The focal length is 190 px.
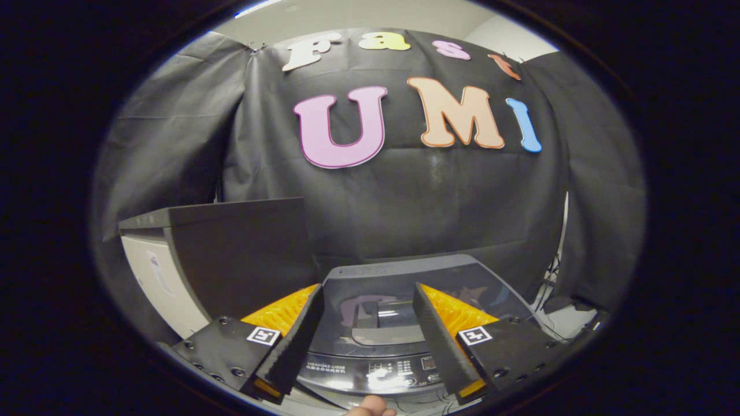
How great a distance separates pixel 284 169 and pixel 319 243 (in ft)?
0.852

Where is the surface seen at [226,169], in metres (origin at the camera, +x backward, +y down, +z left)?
(-0.446, -0.169, 0.469)

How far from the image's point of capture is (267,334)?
0.060 meters

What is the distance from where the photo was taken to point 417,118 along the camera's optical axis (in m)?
0.437

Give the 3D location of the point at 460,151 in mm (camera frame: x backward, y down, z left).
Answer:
(-448, -197, -229)

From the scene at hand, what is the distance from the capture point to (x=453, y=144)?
444 millimetres

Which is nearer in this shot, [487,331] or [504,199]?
[487,331]

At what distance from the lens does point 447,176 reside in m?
0.462

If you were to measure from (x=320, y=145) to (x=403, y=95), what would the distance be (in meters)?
0.287

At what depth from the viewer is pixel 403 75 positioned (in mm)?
421

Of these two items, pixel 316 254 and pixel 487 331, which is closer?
pixel 487 331

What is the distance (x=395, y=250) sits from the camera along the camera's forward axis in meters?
0.491

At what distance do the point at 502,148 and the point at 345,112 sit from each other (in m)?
0.479

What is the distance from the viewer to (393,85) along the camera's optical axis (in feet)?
1.396

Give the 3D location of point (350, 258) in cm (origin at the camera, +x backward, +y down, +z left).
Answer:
(-49.7, 13.3, 6.7)

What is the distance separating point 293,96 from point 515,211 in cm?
80.8

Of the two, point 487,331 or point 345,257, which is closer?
point 487,331

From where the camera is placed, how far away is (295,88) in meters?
0.437

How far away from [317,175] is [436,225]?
1.144 feet

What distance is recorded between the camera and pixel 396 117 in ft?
1.442
